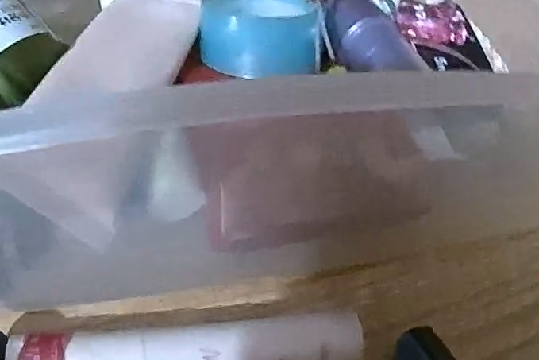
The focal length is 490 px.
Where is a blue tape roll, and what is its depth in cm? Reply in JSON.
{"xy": [254, 32], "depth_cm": 13.2}
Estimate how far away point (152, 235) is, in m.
0.093
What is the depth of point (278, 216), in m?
0.095
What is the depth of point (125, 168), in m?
0.069
